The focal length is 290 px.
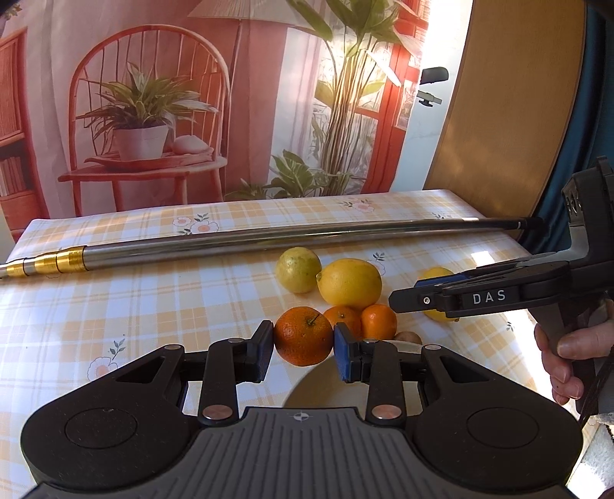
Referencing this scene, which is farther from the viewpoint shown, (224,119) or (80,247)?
(224,119)

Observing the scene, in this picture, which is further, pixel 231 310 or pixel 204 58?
pixel 204 58

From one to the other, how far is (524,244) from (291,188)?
693 mm

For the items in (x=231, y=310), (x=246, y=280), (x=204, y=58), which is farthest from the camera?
(x=204, y=58)

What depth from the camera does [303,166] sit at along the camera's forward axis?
2.446 feet

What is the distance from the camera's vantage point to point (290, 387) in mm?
218

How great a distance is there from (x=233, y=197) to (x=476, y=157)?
64.9 centimetres

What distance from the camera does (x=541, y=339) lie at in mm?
151

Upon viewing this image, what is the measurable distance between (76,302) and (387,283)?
360mm

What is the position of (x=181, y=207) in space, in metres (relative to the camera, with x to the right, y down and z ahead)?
(-0.188, -0.081, 0.418)

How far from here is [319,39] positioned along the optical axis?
1.729 feet

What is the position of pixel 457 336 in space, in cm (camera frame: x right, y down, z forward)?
(17.4, 8.6, 28.0)

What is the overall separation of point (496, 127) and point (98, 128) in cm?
95.7

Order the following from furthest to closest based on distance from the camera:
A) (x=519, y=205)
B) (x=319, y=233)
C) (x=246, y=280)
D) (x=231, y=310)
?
(x=519, y=205)
(x=319, y=233)
(x=246, y=280)
(x=231, y=310)

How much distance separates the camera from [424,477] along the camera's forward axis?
38 mm

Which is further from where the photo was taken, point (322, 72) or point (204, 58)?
point (322, 72)

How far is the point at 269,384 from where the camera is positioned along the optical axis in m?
0.217

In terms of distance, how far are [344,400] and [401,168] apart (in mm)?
798

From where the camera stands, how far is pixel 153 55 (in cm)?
44.5

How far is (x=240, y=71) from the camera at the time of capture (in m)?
0.539

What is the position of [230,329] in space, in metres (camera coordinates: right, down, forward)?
(-0.065, 0.065, 0.254)

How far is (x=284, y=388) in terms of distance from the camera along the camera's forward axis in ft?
0.710

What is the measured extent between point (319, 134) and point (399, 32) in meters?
0.371
